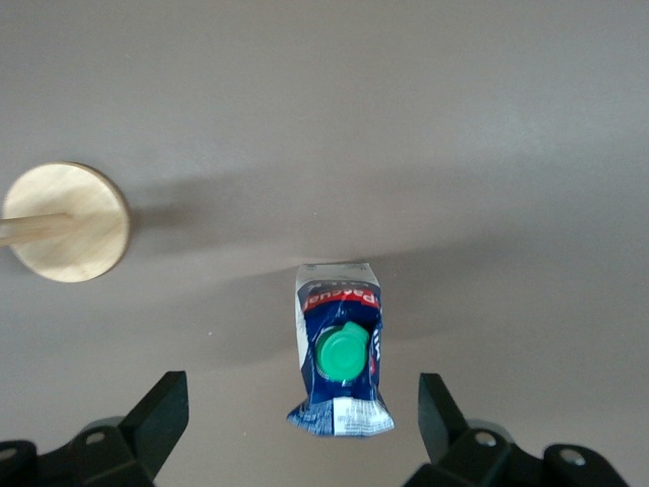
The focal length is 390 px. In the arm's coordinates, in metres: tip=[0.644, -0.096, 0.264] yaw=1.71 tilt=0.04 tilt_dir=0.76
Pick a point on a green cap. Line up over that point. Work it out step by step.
Green cap: pixel (341, 347)
Going straight down, the gripper lands at: (308, 334)
Offset right in the image ≈ 0.019 m
Offset up in the image ≈ -0.006 m
Image right, in the arm's axes = (cos(yaw), sin(yaw)) = (cos(1.71), sin(1.71)) = (-0.139, 0.990)
Image up, in the arm's axes = (-sin(yaw), cos(yaw)) = (-0.990, -0.139)
Move = offset right × image right + offset up × image up = 0.019 × (-0.139, 0.990) + (-0.006) × (-0.990, -0.139) = (0.003, 0.020) m
Goal = tip + move = (0.644, -0.096) + (0.003, 0.020) = (0.647, -0.076) m
Distance to move = √(0.003² + 0.020²) = 0.02022 m
Lined up to begin with (within 0.02 m)? 0.02022 ≥ 0.02, so no
